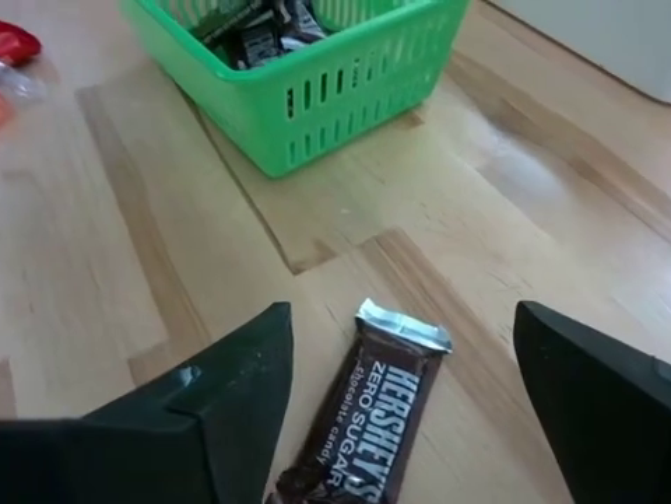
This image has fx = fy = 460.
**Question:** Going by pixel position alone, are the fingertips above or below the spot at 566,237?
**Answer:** The fingertips appear below the spot at 566,237 in the picture.

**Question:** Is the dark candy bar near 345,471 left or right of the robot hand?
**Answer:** Going by the photo, left.

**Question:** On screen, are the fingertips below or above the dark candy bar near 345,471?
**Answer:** In the image, the fingertips are above the dark candy bar near 345,471.

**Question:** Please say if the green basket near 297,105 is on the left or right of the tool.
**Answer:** The answer is left.

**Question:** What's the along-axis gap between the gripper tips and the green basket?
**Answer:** 6.5 cm from the fingertips.

